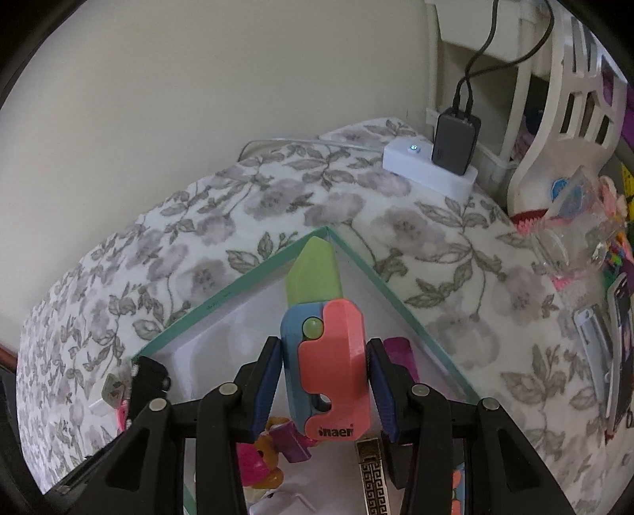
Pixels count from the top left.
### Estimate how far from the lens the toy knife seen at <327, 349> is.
10.4 centimeters.

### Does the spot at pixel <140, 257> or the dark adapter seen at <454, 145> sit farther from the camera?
The spot at pixel <140, 257>.

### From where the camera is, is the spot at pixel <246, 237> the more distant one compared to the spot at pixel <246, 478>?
Yep.

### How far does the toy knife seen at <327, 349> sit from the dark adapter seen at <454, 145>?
23.2 centimeters.

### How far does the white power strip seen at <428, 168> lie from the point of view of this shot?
23.9 centimeters.

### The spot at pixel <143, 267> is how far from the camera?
27.0 centimeters.

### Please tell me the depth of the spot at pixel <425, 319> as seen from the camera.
18.5 centimeters.

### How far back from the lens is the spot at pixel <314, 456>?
14.5 centimeters.

